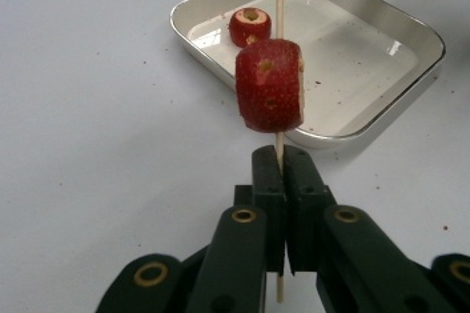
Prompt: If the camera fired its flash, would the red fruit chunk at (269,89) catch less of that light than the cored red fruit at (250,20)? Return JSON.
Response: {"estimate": "no"}

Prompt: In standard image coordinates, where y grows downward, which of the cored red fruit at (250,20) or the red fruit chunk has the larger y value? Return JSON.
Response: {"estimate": "the red fruit chunk"}

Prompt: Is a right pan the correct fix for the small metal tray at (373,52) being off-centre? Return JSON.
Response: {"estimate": "yes"}

